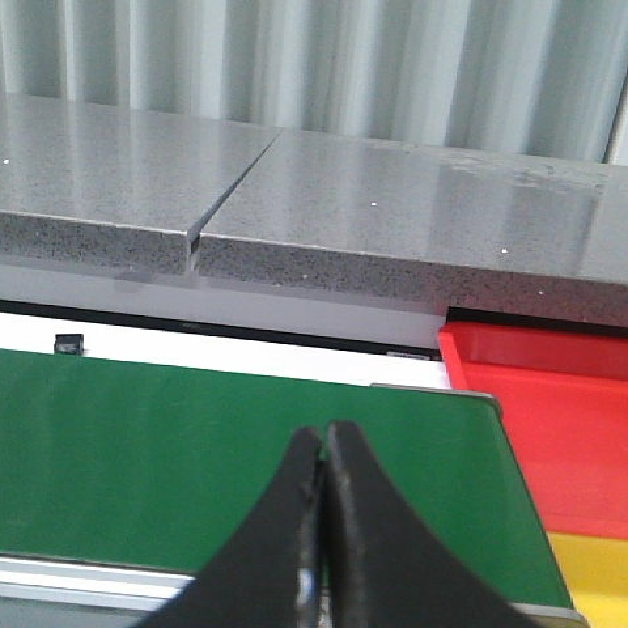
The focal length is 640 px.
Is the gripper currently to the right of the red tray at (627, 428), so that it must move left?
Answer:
no
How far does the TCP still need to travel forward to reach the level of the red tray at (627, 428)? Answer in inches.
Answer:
~13.0 inches
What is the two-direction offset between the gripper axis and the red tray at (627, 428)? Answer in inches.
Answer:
right: 8.9 inches, down: 7.6 inches
